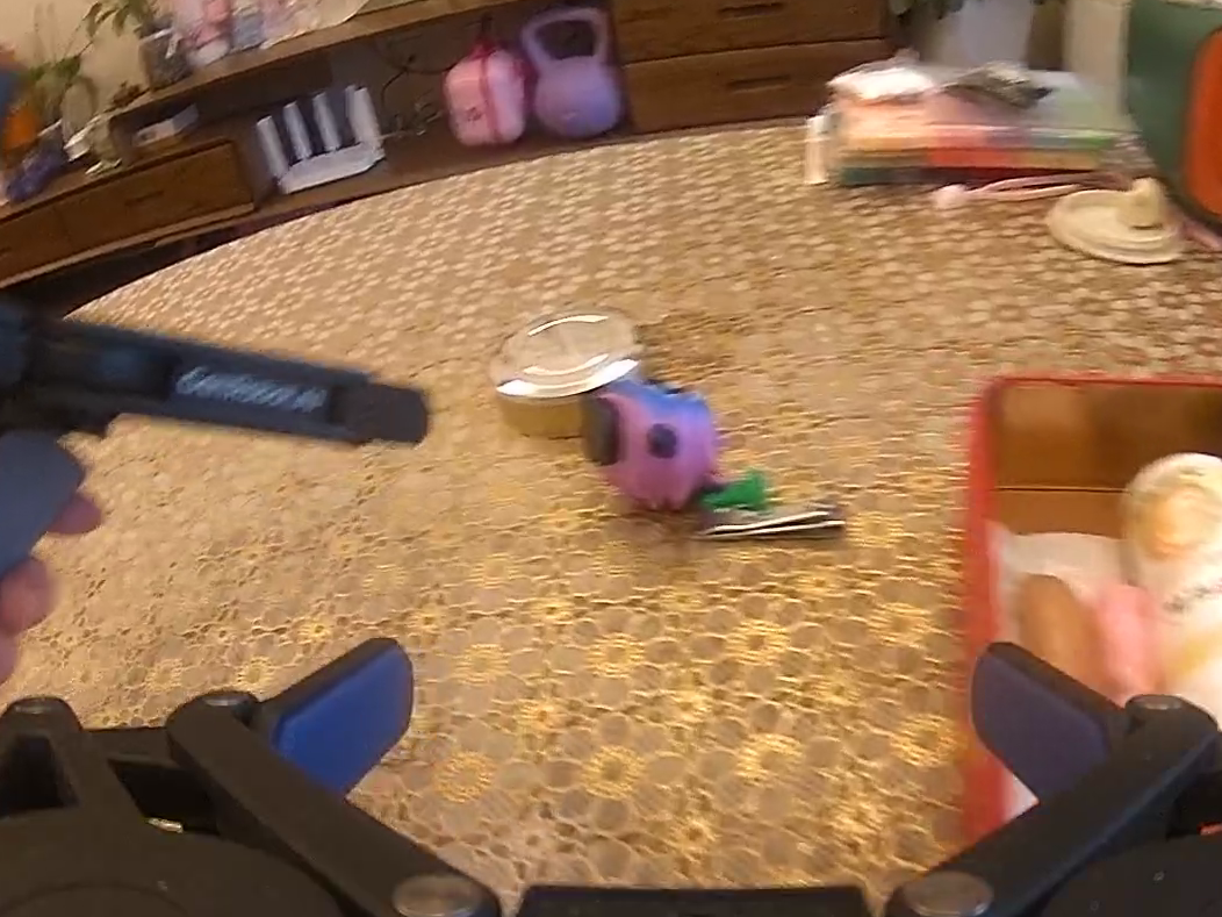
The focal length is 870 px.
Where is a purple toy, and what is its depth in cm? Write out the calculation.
Location: (647, 436)
Endpoints: (584, 445), (718, 445)
Size in pixels = 718 - 584 = 134 px
True size ≈ 5.0 cm
Distance from the camera = focal length * true size / size in pixels = 870 * 5.0 / 134 = 32.5 cm
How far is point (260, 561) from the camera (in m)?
0.351
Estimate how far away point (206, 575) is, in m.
0.346
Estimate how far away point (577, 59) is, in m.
1.555
